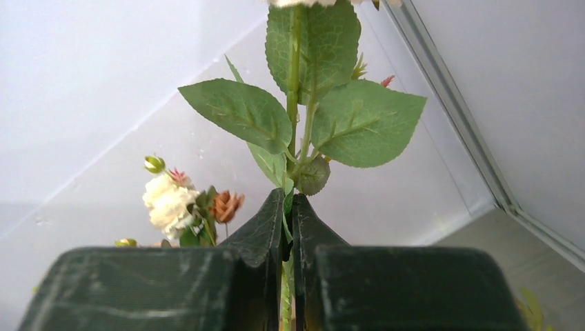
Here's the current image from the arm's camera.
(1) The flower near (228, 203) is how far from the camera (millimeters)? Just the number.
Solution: 388
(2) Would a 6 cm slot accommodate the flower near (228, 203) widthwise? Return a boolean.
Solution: true
